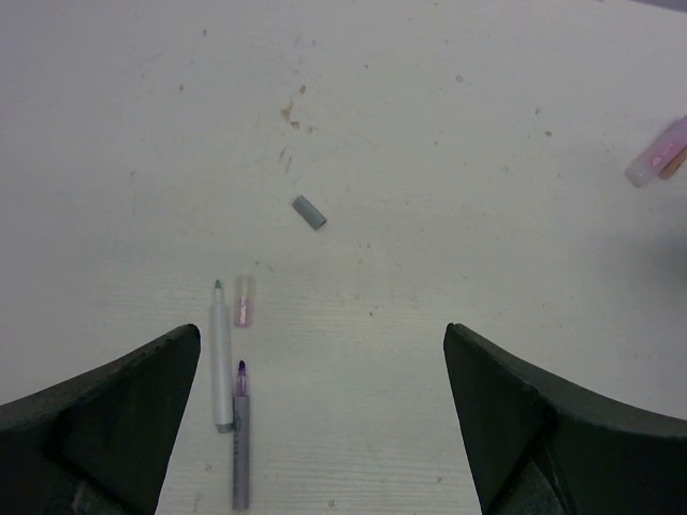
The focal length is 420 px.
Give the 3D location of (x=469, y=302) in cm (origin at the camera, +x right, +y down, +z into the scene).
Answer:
(10.4, 3.6, 36.5)

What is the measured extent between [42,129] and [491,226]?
0.387 meters

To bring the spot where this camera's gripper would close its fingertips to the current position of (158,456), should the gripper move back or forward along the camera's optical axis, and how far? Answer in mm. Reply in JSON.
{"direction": "back", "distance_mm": 36}

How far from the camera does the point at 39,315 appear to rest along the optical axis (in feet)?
0.971

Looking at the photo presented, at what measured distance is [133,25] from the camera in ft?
1.207

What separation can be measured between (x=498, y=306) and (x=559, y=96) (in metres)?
0.249

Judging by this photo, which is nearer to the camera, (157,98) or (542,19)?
(157,98)

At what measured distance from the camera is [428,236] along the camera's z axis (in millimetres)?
373

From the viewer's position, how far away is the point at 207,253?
330 mm

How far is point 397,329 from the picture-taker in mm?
346

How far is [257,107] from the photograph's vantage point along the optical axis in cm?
37.1

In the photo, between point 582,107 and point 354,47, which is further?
point 582,107

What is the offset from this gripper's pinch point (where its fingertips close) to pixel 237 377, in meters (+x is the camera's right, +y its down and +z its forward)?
(-0.075, 0.062, 0.160)

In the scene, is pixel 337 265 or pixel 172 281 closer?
pixel 172 281

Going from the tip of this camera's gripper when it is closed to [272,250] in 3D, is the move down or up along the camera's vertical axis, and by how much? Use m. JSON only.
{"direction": "up", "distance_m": 0.033}

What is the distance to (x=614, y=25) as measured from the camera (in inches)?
19.33

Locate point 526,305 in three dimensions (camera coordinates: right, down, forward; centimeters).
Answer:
(15.9, 4.0, 37.5)

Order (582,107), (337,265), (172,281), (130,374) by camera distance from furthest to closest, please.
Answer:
(582,107) → (337,265) → (172,281) → (130,374)

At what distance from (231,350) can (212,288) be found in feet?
0.165

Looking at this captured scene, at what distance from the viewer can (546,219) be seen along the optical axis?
402 millimetres

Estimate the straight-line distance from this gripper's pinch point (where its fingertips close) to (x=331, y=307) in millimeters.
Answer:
192

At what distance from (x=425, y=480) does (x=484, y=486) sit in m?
0.240

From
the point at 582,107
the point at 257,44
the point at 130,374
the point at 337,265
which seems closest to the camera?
the point at 130,374

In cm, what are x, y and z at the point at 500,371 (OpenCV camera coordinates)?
(3.6, 2.6, 9.9)

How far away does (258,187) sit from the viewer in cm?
35.3

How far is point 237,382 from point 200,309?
0.062m

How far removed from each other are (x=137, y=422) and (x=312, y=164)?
0.968 feet
